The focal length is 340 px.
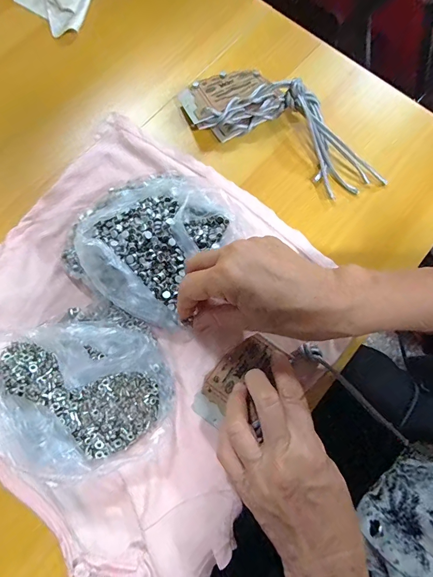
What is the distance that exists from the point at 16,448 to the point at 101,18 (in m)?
0.45

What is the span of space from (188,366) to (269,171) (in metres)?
0.20

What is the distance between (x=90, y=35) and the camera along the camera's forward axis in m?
0.39

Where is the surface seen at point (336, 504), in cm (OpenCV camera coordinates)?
(7.7, 13.8, 21.9)

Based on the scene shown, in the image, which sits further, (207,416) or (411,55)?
(411,55)

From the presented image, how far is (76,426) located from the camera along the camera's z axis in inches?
10.82

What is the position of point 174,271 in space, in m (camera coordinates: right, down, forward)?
(-0.038, -0.015, 0.305)

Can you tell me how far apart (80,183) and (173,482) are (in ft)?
0.91

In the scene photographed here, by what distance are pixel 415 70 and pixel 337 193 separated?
2.954 ft

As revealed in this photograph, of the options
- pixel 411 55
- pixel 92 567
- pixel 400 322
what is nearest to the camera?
pixel 400 322

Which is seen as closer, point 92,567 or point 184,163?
point 92,567

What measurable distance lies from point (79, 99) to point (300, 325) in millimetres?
359

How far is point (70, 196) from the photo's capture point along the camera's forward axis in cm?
32.6

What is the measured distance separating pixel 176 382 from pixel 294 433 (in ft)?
0.34

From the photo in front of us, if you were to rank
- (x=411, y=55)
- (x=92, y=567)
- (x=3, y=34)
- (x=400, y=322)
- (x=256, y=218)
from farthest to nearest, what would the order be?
1. (x=411, y=55)
2. (x=3, y=34)
3. (x=256, y=218)
4. (x=92, y=567)
5. (x=400, y=322)

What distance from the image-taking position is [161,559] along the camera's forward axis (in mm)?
253

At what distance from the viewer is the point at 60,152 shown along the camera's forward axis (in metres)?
0.38

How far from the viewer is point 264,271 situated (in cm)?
23.0

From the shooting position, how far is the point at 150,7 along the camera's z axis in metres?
0.40

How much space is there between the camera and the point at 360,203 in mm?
336

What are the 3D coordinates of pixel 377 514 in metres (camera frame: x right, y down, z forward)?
(0.131, 0.183, 0.277)

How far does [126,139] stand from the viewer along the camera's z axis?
13.42 inches
